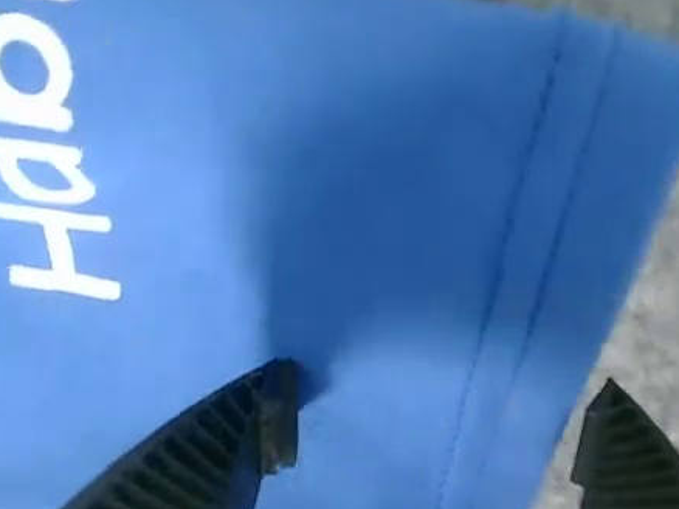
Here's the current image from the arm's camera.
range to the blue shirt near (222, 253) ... 12.9 centimeters
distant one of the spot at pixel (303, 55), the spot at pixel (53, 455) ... the spot at pixel (53, 455)
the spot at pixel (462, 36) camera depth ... 10.8 centimeters
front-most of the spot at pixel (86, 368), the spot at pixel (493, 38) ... the spot at pixel (493, 38)
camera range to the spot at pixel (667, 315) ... 14.6 centimeters
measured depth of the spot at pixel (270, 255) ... 12.8 centimeters
